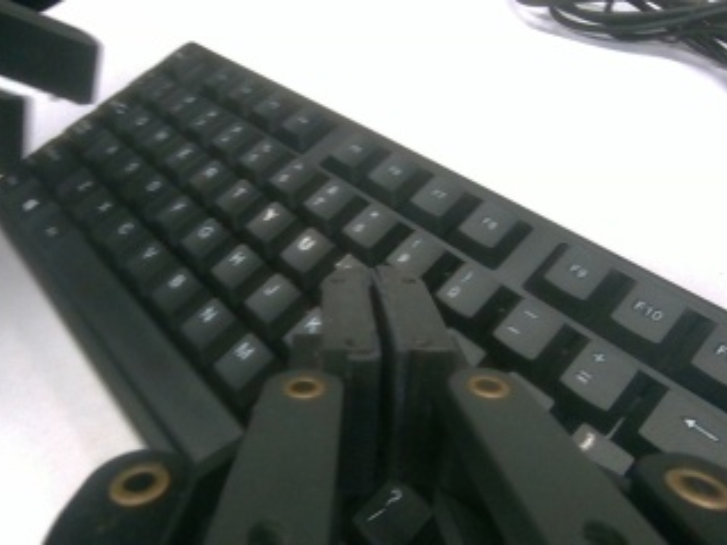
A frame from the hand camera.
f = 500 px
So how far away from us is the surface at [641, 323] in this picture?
The z-distance from the camera to the surface at [641, 323] is 127 mm.
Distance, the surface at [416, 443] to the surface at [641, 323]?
A straight line from the surface at [416, 443] to the surface at [641, 323] would be 78 mm long.
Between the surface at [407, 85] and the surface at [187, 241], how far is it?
The distance of the surface at [187, 241] from the surface at [407, 85] is about 129 mm.
